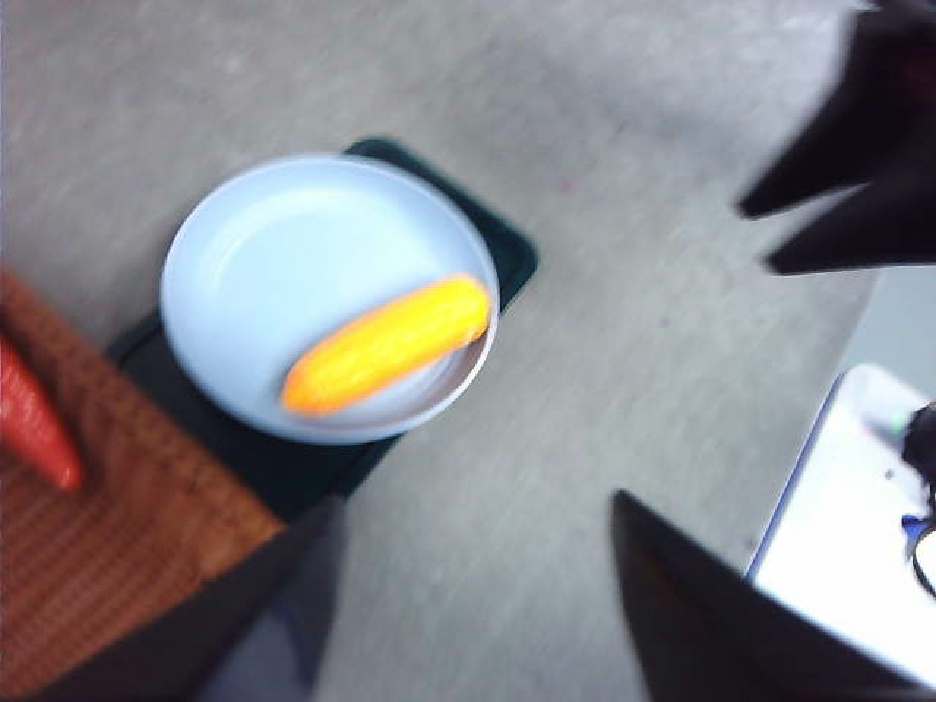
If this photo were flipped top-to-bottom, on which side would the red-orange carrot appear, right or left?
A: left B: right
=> A
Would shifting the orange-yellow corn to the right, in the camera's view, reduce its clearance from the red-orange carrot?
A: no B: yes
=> A
